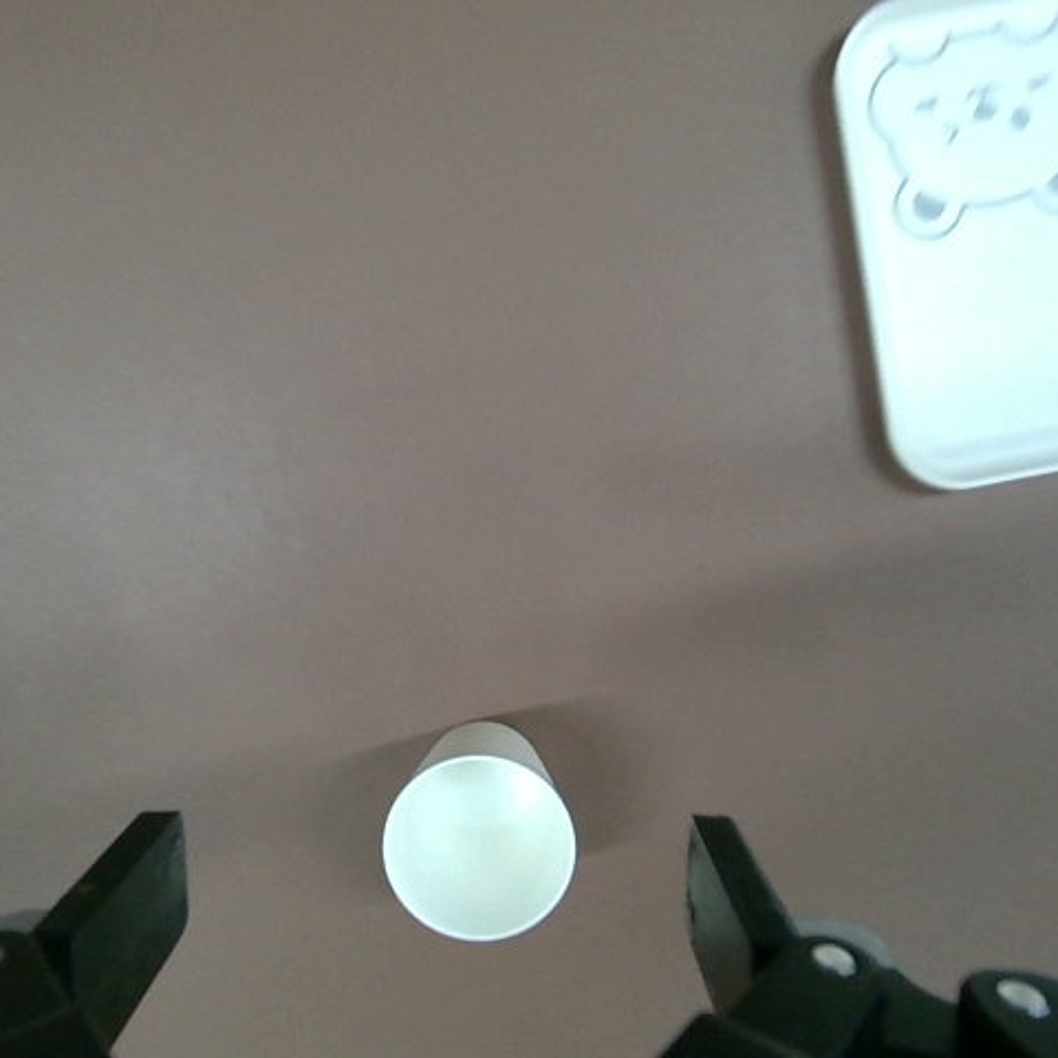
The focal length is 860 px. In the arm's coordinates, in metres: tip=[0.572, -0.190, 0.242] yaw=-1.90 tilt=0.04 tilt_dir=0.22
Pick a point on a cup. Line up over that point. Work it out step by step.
Cup: at (479, 836)
Spot straight below the gripper: (481, 639)
Offset right in the picture ≈ -0.003 m
Offset up in the picture ≈ -0.096 m
Picture right, in the arm's axes = (cos(yaw), sin(yaw)) = (cos(-1.90), sin(-1.90)) = (-0.323, -0.946)
Picture up, in the arm's axes = (-sin(yaw), cos(yaw)) = (0.946, -0.323)
Move = offset right × picture right + offset up × picture up = -0.003 × (-0.323, -0.946) + (-0.096) × (0.946, -0.323) = (-0.090, 0.034) m
Target = tip + move = (0.572, -0.190) + (-0.090, 0.034) = (0.482, -0.156) m
Distance to move = √((-0.090)² + 0.034²) = 0.096 m
Lined up before moving (within 0.02 m)? 0.096 ≥ 0.02, so no
